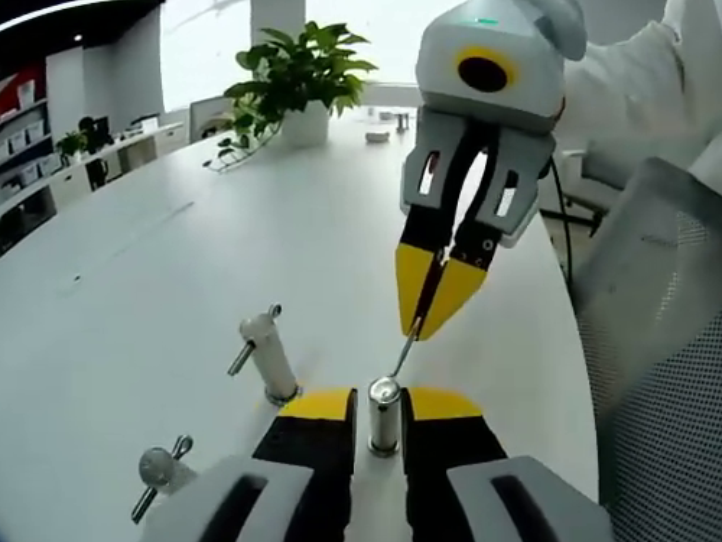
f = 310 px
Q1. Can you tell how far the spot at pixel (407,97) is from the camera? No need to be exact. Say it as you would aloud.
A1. two thousand seventy-seven millimetres

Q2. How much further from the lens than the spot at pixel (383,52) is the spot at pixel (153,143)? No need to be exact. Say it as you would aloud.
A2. four hundred twenty-six millimetres

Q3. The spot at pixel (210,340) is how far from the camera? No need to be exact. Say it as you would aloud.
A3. two hundred twenty-eight millimetres

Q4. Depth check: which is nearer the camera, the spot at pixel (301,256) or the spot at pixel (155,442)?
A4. the spot at pixel (155,442)

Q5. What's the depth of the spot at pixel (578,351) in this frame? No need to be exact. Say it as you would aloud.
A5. one hundred ninety-eight millimetres

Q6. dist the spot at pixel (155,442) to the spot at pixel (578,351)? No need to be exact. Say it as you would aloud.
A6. three hundred twenty-three millimetres

